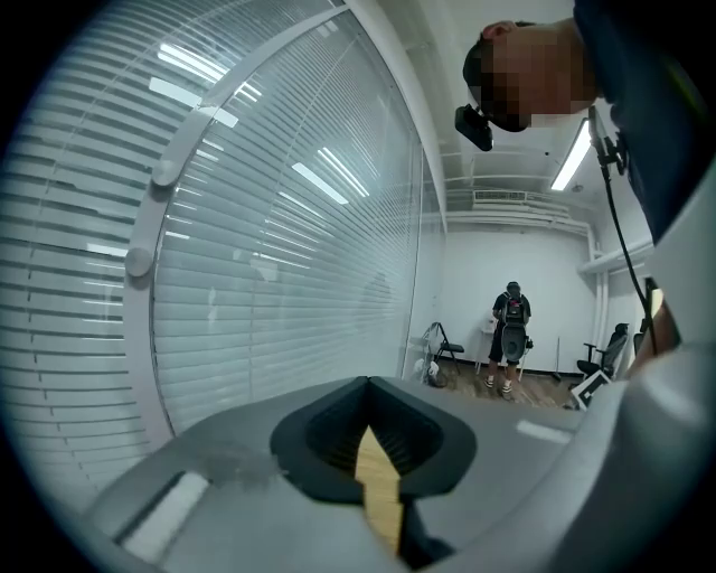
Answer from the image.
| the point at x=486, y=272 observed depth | 8.7 ft. |
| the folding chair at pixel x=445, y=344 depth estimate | 8.3 ft. |
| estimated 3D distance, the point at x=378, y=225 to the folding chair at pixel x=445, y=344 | 8.4 ft. |
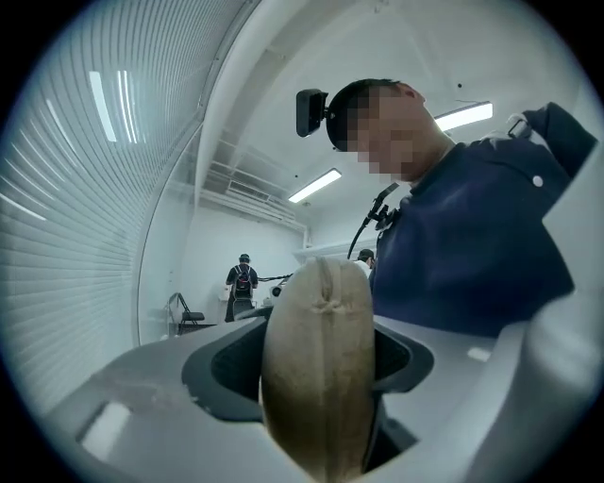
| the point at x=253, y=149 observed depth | 7.2 ft. |
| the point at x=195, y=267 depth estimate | 7.7 ft. |
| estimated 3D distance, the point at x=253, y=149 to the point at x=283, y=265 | 9.2 ft. |
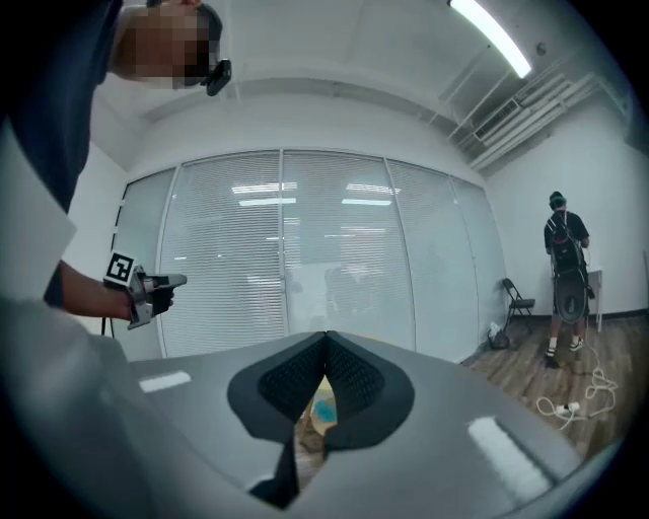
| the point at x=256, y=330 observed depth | 3.3 ft. |
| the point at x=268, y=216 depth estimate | 3.8 ft. |
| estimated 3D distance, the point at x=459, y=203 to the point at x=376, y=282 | 5.5 ft. |
